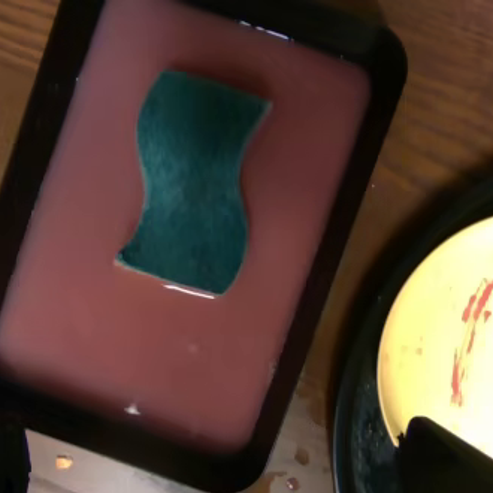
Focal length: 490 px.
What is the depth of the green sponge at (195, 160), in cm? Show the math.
Physical size ≈ 11.3 cm
Endpoints: (175, 282), (209, 80)
Size in pixels = √((209 − 175)² + (282 − 80)²) = 205 px
Depth = focal length × physical size ÷ size in pixels = 490 × 11.3 ÷ 205 = 27.0 cm
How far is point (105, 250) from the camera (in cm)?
30.0
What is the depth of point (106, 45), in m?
0.294
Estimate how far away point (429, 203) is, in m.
0.300
